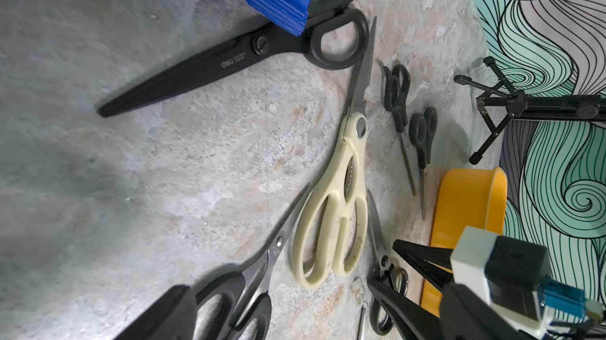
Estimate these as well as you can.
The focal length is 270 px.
<question>What lateral correction lines the TCP up with the dark-blue-handled scissors seen at column 241, row 288? Answer in a sentence.</question>
<answer>I need to move sideways to line up with the dark-blue-handled scissors seen at column 241, row 288, and the move is 1.6 in left.</answer>
<question>left or right to line up w/ the cream-handled scissors seen at column 340, row 186? Answer in a sentence.</question>
<answer>Compared with the jaws, the cream-handled scissors seen at column 340, row 186 is off to the right.</answer>
<question>I want to touch the small black-handled scissors seen at column 241, row 52. How should I move, in my own frame? Answer in a sentence.</question>
<answer>The move that takes the tool tip to the small black-handled scissors seen at column 241, row 52, in its own frame, is 1.5 in left, 2.6 in up and 3.0 in forward.</answer>
<question>how far do the fingers have to go forward to get to the dark-blue-handled scissors seen at column 241, row 288
Answer in a sentence.</question>
<answer>For the fingertips to be even with the dark-blue-handled scissors seen at column 241, row 288, the arm must advance 1.4 in.</answer>
<question>If the hand keeps moving straight where it points, how far until the fingertips are level with the cream-handled scissors seen at column 340, row 186? Answer in a sentence.</question>
<answer>The remaining forward travel before the fingers are even with the cream-handled scissors seen at column 340, row 186 is 4.0 in.</answer>
